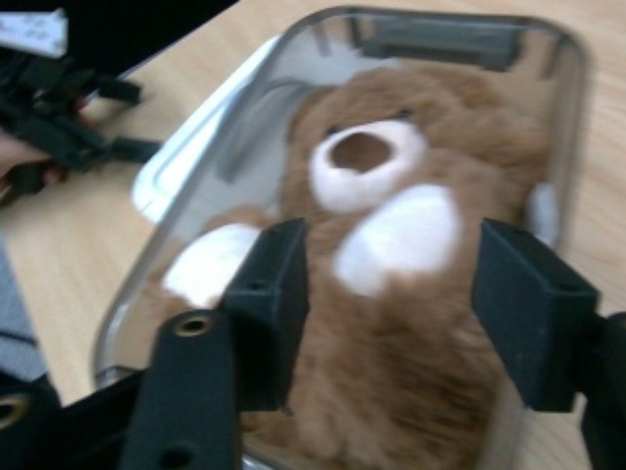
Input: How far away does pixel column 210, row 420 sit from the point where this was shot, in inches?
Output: ~2.0 in
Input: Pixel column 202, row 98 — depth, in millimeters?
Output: ~444 mm
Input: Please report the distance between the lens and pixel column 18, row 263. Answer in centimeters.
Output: ~40.0 cm
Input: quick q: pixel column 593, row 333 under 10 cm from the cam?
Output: yes
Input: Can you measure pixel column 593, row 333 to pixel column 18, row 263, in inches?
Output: ~17.8 in
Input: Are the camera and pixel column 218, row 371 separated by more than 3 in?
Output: no
